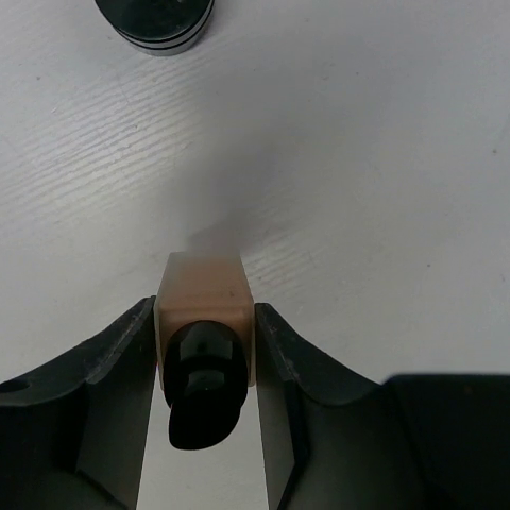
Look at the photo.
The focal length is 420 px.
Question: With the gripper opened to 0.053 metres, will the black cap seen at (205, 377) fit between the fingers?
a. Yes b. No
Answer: a.

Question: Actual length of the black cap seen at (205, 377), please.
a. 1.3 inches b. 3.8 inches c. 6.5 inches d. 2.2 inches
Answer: a.

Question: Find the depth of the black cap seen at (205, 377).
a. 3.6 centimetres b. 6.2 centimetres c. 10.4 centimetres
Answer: c.

